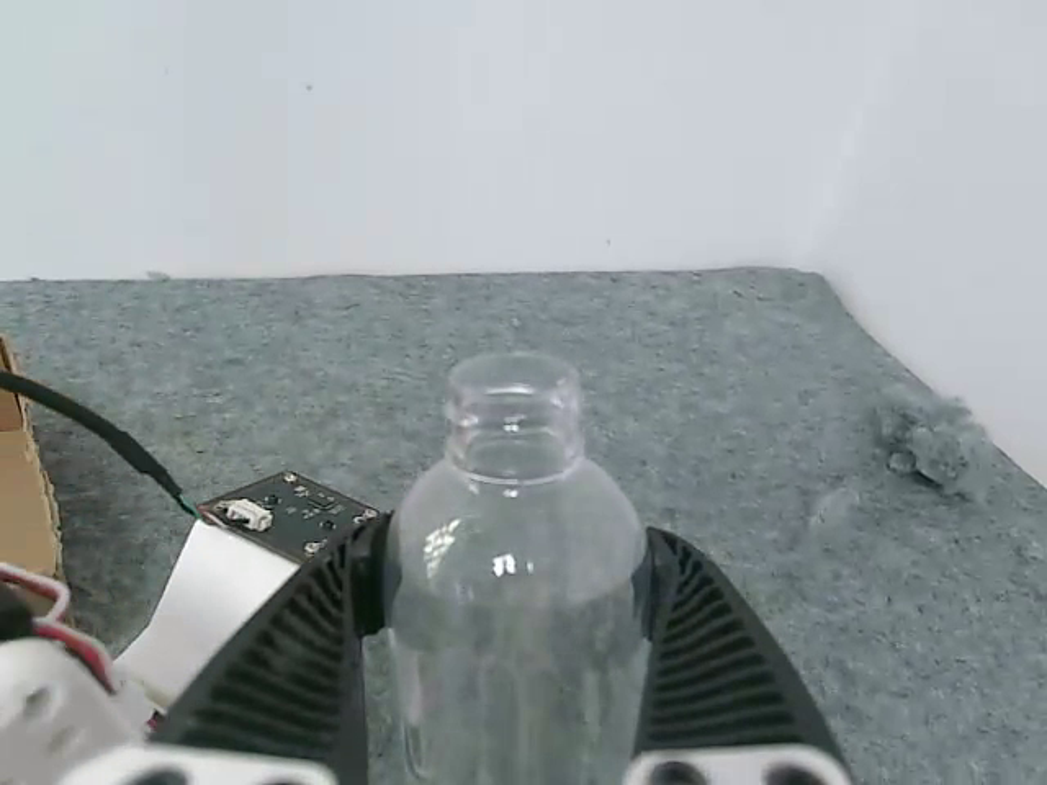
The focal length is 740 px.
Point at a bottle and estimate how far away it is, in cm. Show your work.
Position in the image: (517, 565)
Endpoints: (386, 569), (648, 569)
Size in pixels = 648 - 386 = 262 px
True size: about 4.3 cm
Depth = focal length * true size / size in pixels = 740 * 4.3 / 262 = 12.1 cm
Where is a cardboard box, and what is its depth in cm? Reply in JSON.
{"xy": [30, 543], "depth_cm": 32.1}
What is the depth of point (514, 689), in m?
0.119
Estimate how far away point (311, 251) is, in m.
0.526
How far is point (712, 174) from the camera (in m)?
0.596
